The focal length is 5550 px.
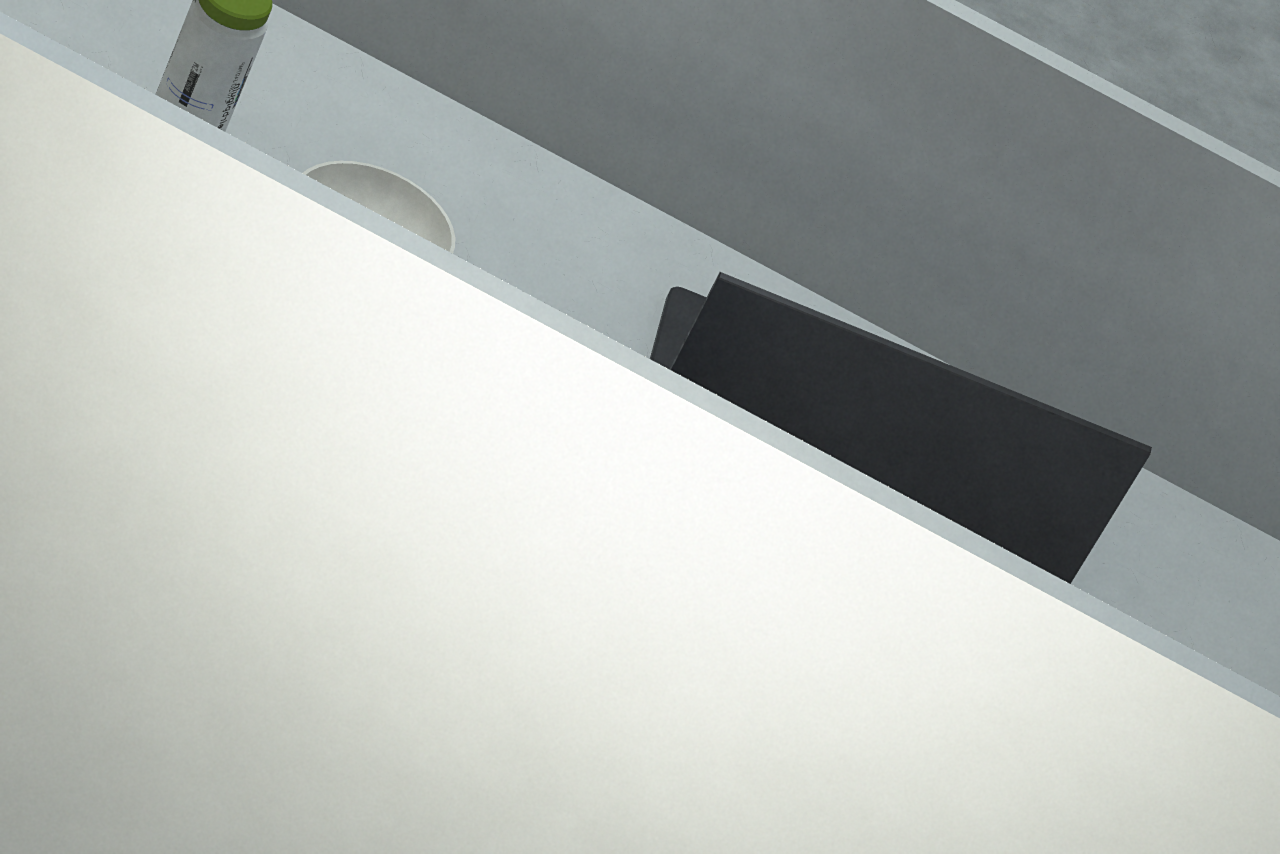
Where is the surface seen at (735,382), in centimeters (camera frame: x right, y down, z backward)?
(7.1, -3.3, -413.3)

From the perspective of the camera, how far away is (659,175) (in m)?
4.60

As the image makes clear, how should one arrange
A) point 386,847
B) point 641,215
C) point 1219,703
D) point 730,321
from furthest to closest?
point 641,215 > point 730,321 > point 386,847 > point 1219,703

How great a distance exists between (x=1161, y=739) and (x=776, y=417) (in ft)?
2.56

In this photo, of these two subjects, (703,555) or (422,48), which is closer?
(703,555)

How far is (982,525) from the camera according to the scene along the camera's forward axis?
418.3 centimetres

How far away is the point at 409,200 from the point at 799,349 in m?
0.39

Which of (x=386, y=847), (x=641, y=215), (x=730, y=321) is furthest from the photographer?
(x=641, y=215)

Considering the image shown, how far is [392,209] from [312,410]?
0.83 metres

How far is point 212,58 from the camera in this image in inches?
167.47

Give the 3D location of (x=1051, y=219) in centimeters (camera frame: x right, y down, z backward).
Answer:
(33.3, -16.8, -449.9)

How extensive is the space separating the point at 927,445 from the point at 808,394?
0.10 m

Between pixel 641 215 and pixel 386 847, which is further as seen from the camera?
pixel 641 215

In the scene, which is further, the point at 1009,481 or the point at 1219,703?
the point at 1009,481

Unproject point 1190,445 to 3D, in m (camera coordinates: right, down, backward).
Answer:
(0.453, 0.015, -4.570)

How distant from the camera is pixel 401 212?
4325mm

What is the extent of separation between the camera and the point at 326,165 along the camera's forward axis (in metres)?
4.30

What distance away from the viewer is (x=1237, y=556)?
442.0 cm

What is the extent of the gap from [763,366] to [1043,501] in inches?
9.29

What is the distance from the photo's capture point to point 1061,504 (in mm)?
4151

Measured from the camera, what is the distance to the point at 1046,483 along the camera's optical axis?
4.14 meters

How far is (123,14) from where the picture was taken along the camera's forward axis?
4417mm

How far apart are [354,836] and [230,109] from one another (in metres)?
0.81
